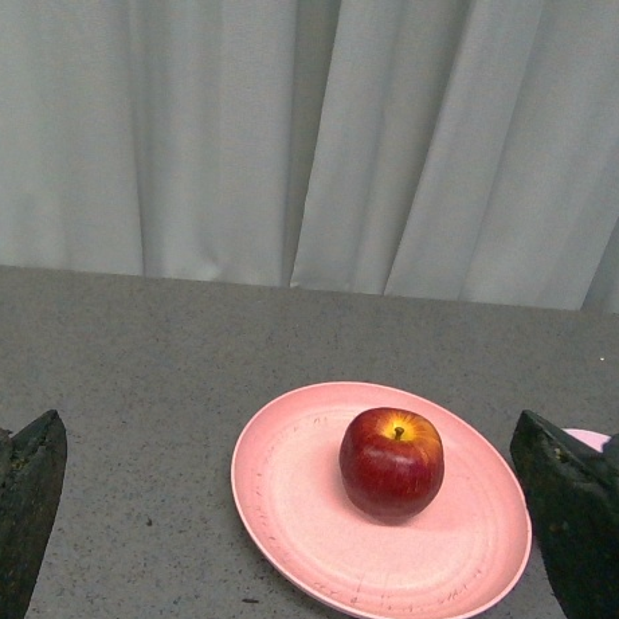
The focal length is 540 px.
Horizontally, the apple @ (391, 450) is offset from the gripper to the right.
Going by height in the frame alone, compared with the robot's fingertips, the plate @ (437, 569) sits lower.
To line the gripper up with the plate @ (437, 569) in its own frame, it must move 274mm down.
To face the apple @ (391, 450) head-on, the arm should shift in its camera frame down.
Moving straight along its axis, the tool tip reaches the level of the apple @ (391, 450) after 209mm.
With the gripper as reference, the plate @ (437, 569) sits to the right.
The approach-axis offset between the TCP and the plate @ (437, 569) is 166mm.
